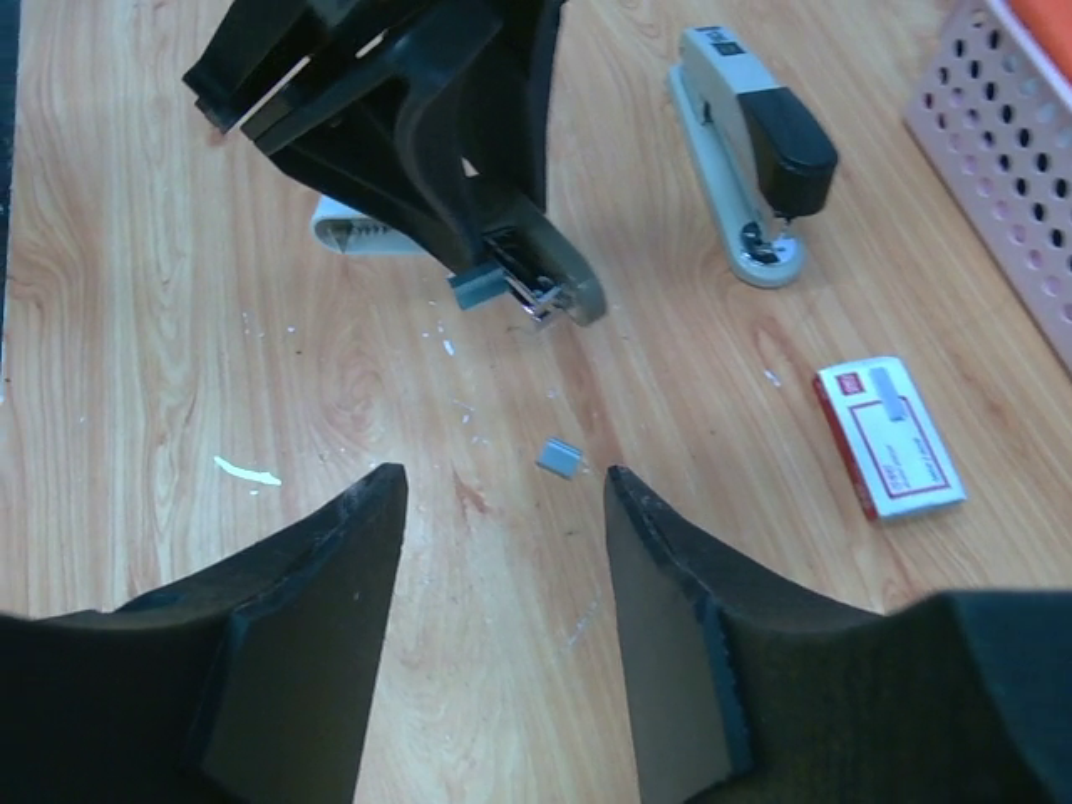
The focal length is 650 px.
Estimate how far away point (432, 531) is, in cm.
27.6
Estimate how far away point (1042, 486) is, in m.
0.278
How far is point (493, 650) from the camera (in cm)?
25.6
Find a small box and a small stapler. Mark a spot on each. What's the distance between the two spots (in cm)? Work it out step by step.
Small box: at (891, 448), depth ≈ 27.3 cm
Small stapler: at (764, 158), depth ≈ 28.2 cm
Difference in the image plane ≈ 13.5 cm
Depth difference = 28.2 - 27.3 = 0.9 cm
Straight-line distance = √(difference in the image plane² + depth difference²) = √(13.5² + 0.9²) = 13.5 cm
